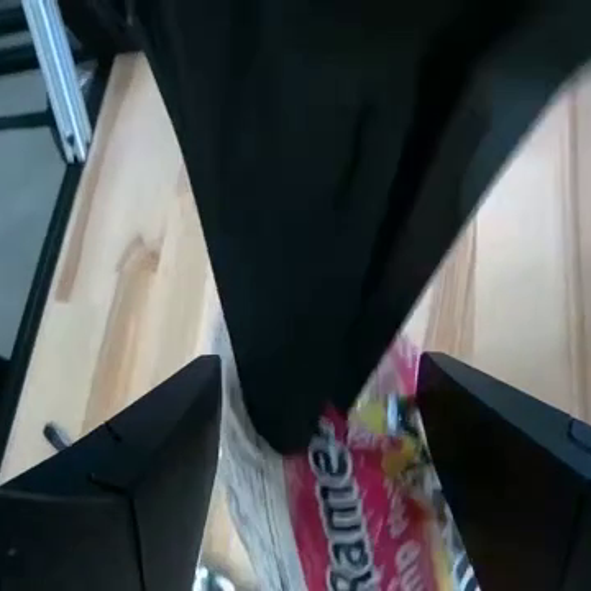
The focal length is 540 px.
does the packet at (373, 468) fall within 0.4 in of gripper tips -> No
